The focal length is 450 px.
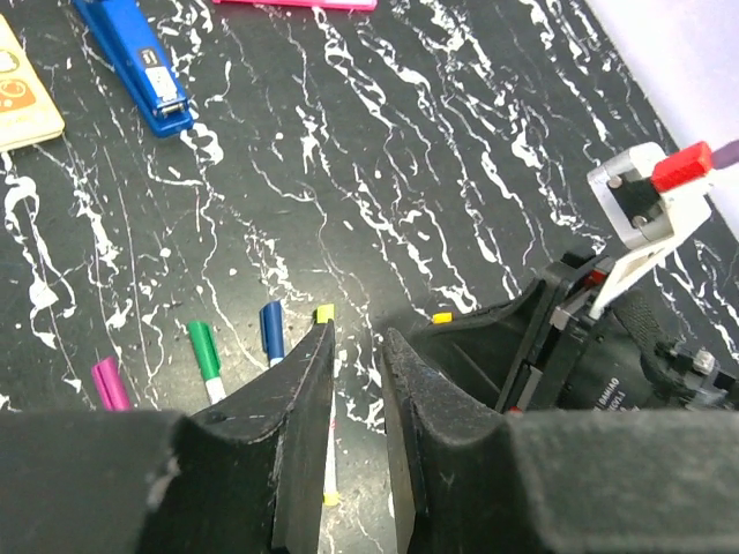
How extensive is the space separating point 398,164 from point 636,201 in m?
0.249

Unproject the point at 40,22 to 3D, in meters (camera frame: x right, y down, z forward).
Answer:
(-0.243, -0.195, 0.340)

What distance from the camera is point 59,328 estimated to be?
289mm

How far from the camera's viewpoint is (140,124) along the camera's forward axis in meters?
0.343

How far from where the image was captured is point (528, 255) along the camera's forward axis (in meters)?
0.432

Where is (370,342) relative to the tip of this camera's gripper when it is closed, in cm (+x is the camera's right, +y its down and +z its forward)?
(0.9, 3.0, 20.7)

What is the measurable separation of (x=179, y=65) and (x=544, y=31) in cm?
42.1

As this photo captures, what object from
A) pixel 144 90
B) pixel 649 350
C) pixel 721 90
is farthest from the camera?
pixel 721 90

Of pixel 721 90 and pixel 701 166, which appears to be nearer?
pixel 701 166

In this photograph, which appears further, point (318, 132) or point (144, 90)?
point (318, 132)

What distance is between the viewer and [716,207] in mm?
550

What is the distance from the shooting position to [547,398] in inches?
8.69

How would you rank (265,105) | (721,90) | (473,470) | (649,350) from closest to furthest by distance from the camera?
(473,470)
(649,350)
(265,105)
(721,90)

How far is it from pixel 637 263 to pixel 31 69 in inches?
15.82

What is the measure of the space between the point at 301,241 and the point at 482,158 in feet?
0.681

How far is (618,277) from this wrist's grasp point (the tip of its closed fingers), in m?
0.126

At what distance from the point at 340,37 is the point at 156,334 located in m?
0.319

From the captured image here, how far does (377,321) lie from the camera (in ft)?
1.189

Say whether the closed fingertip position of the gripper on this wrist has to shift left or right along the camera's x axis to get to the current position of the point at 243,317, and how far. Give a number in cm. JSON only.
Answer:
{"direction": "left", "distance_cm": 8.4}

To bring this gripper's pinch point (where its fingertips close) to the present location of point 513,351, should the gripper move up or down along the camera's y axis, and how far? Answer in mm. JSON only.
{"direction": "down", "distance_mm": 20}

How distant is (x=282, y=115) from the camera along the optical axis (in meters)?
0.386

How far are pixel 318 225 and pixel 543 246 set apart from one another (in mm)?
225

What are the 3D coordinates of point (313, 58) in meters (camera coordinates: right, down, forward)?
(-0.044, -0.203, 0.413)

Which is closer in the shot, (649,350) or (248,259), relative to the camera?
(649,350)

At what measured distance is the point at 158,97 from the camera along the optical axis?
0.318 meters

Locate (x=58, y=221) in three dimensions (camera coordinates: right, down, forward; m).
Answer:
(-0.207, -0.040, 0.306)

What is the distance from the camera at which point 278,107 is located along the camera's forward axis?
38.7 centimetres
